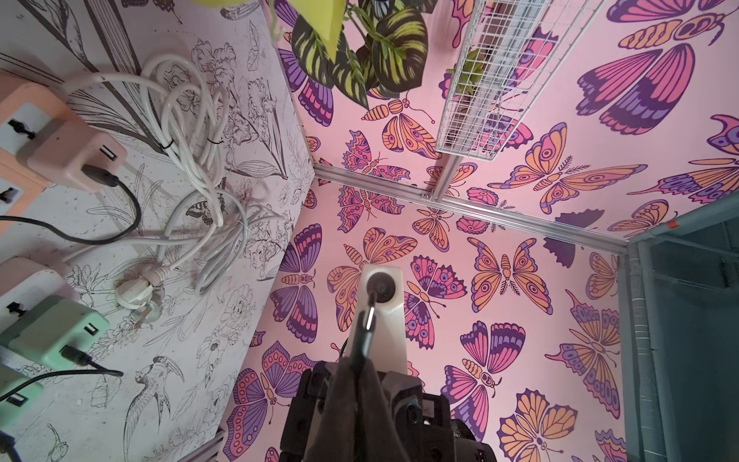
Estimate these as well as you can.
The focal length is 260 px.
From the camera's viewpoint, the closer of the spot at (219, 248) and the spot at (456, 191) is the spot at (219, 248).
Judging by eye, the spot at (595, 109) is 0.458 m from the camera.
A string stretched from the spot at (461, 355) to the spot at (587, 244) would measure 0.485 m.
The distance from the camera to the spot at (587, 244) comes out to 0.754 m.
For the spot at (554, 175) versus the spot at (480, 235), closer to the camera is the spot at (554, 175).
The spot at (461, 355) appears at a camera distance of 0.682 m.
